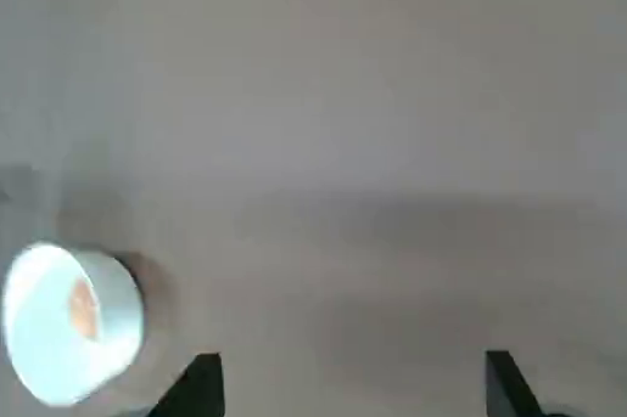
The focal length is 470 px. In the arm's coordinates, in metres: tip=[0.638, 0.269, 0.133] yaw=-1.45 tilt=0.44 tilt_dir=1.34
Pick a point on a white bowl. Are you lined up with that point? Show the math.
White bowl: pixel (72, 310)
Spot straight below the gripper: (461, 290)
Error right in the image ≈ -0.332 m
Error up in the image ≈ -0.036 m
Image right, in the arm's axes = (cos(yaw), sin(yaw)) = (cos(-1.45), sin(-1.45)) = (0.121, -0.993)
Image up, in the arm's axes = (-sin(yaw), cos(yaw)) = (0.993, 0.121)
Move = error right × image right + error up × image up = -0.332 × (0.121, -0.993) + (-0.036) × (0.993, 0.121) = (-0.076, 0.325) m
Target = tip + move = (0.638, 0.269) + (-0.076, 0.325) = (0.562, 0.594) m
Distance to move = √((-0.076)² + 0.325²) = 0.334 m
Lined up (within 0.02 m)? 0.334 ≥ 0.02, so no
